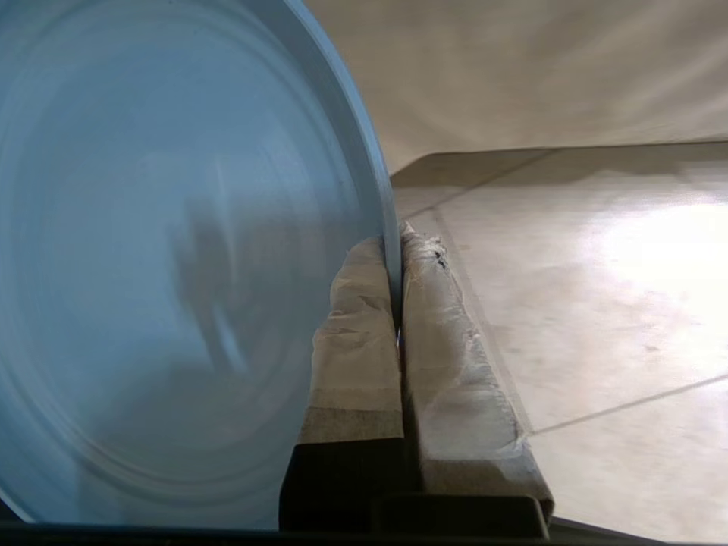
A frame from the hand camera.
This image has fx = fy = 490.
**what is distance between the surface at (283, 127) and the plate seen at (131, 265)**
~3.1 inches

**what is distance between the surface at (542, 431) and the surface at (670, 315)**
~8.5 inches

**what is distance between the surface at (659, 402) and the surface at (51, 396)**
~25.6 inches

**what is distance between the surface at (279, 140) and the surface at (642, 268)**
~22.8 inches

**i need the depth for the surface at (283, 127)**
~5.7 inches

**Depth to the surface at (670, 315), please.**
~23.4 inches

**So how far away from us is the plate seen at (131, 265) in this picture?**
~6.9 inches

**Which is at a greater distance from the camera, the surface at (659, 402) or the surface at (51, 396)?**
The surface at (659, 402)

